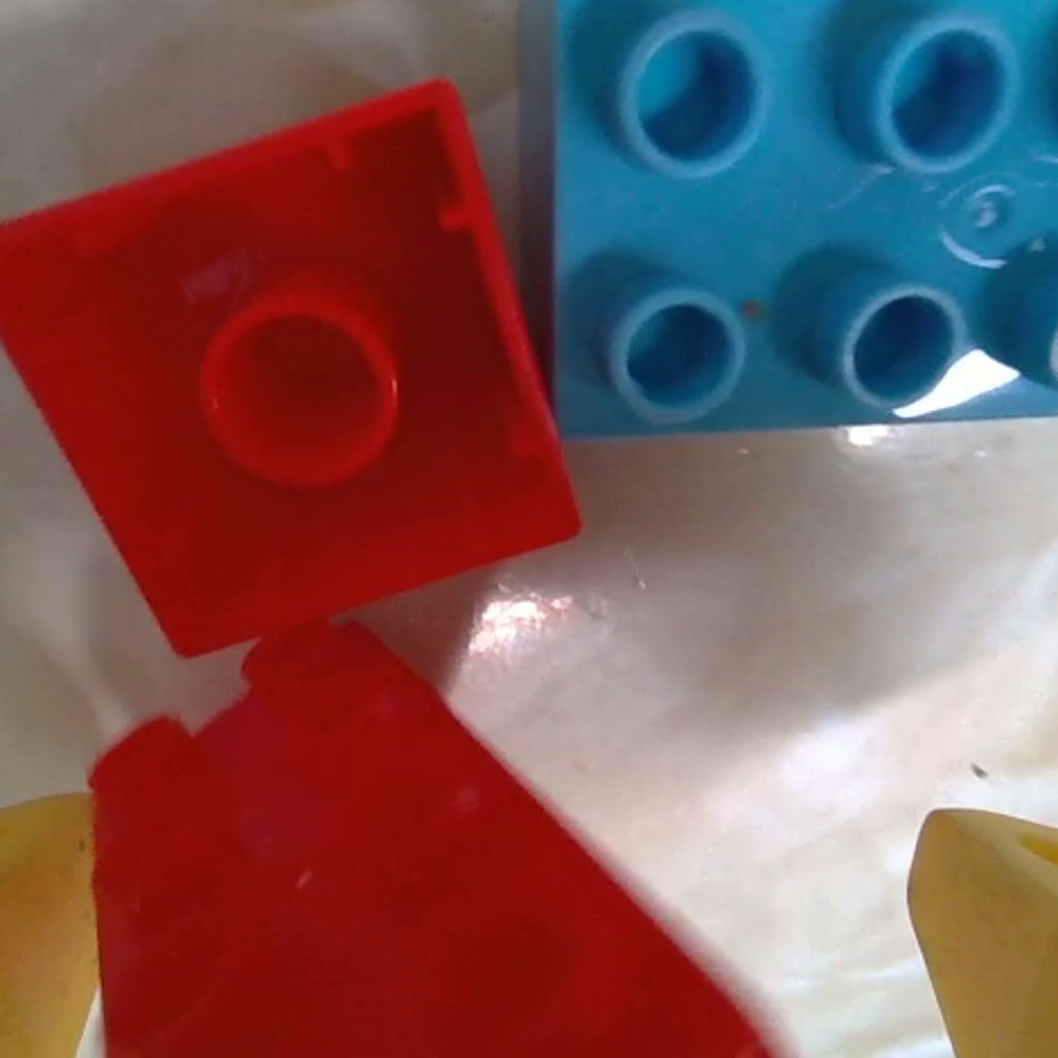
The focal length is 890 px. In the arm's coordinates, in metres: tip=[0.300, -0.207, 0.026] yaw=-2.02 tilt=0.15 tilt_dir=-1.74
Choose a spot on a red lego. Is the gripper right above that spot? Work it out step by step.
Red lego: at (330, 878)
Spot straight below the gripper: (505, 772)
Gap right in the image ~ -0.018 m
Gap up in the image ~ 0.018 m (measured in the arm's xy plane; from this camera angle, the point appears below the landing spot)
Image right, in the arm's axes = (cos(yaw), sin(yaw)) = (cos(-2.02), sin(-2.02)) = (-0.434, -0.901)
Image up, in the arm's axes = (-sin(yaw), cos(yaw)) = (0.901, -0.434)
Move = gap right * image right + gap up * image up = -0.018 * (-0.434, -0.901) + 0.018 * (0.901, -0.434) = (0.024, 0.008) m
Goal = tip + move = (0.300, -0.207) + (0.024, 0.008) = (0.324, -0.199) m
Length of the move = sqrt(0.024**2 + 0.008**2) = 0.025 m
Lined up (within 0.02 m)? 0.025 >= 0.02, so no
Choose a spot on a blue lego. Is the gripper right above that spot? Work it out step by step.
Blue lego: at (826, 199)
Spot straight below the gripper: (505, 772)
Gap right in the image ~ 0.019 m
Gap up in the image ~ 0.065 m
Image right, in the arm's axes = (cos(yaw), sin(yaw)) = (cos(-2.02), sin(-2.02)) = (-0.434, -0.901)
Image up, in the arm's axes = (-sin(yaw), cos(yaw)) = (0.901, -0.434)
Move = gap right * image right + gap up * image up = 0.019 * (-0.434, -0.901) + 0.065 * (0.901, -0.434) = (0.050, -0.045) m
Goal = tip + move = (0.300, -0.207) + (0.050, -0.045) = (0.350, -0.252) m
Length of the move = sqrt(0.050**2 + (-0.045)**2) = 0.067 m
Lined up (within 0.02 m)? 0.067 >= 0.02, so no
